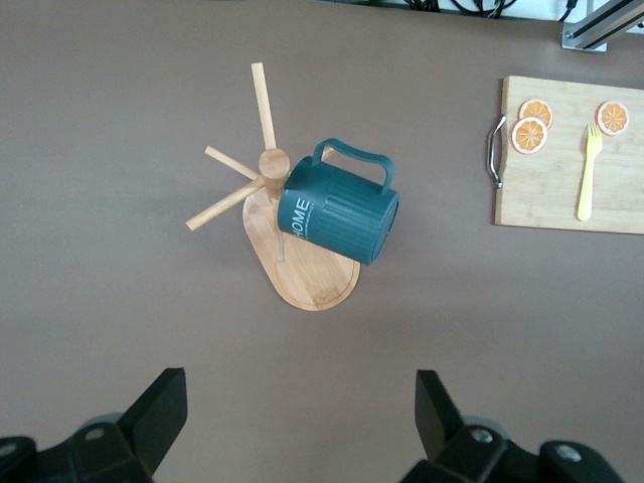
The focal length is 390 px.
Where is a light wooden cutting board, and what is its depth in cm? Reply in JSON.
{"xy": [537, 196], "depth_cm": 62.7}
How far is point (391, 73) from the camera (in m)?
0.608
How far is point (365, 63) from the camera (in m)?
0.602
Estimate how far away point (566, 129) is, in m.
0.629
